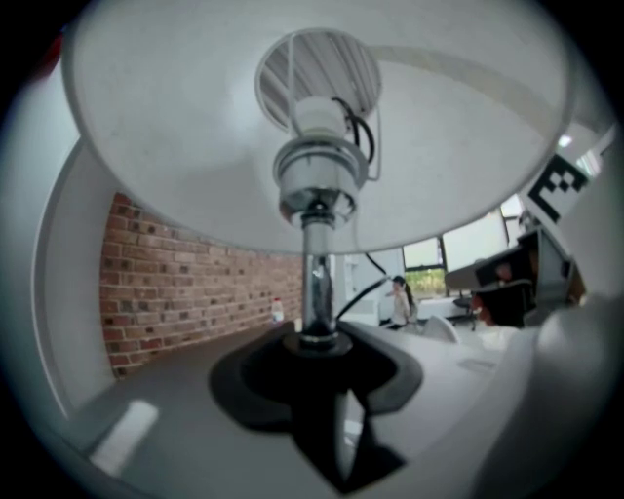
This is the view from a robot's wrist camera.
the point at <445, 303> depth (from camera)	6.8 feet.
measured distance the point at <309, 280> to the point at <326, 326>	0.1 feet.
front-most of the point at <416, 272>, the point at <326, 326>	The point at <326, 326>.
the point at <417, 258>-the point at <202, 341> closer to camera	The point at <202, 341>.
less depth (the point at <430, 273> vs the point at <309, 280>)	The point at <309, 280>.
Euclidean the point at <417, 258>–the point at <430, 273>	1.4 feet.
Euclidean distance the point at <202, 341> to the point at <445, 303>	11.1 feet.
